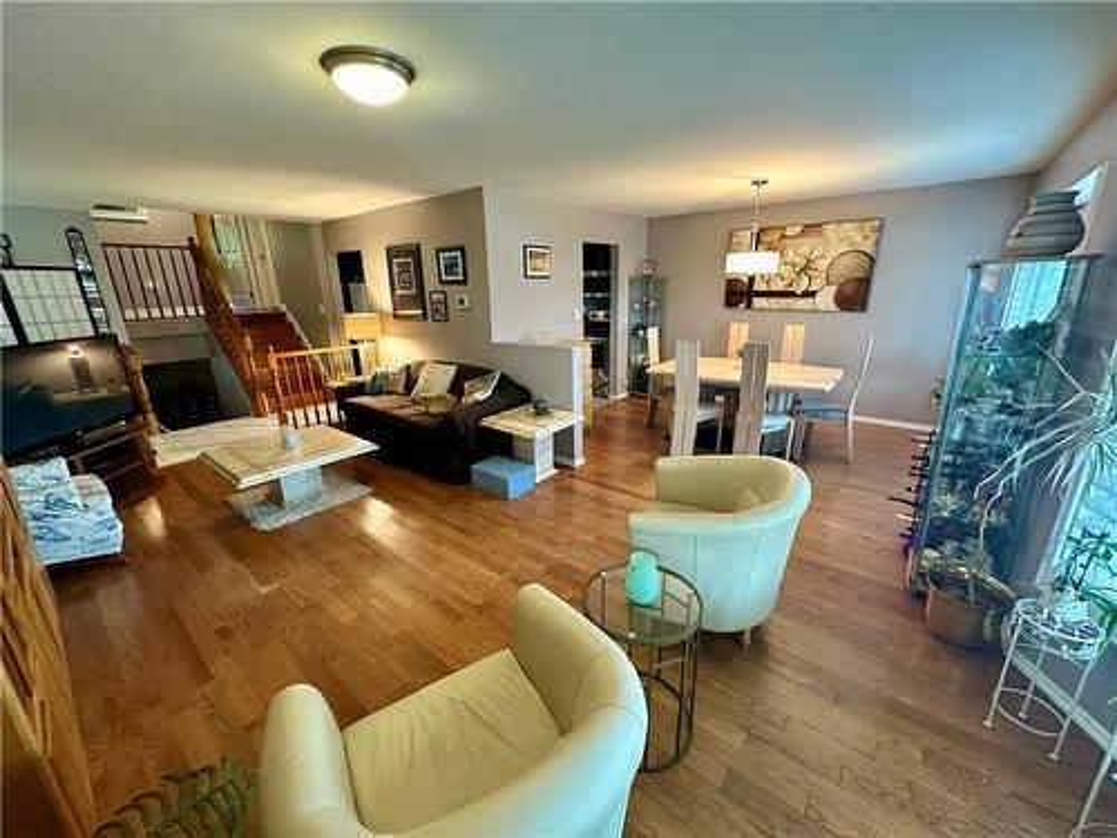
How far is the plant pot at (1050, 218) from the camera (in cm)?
184.9
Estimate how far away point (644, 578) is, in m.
1.517
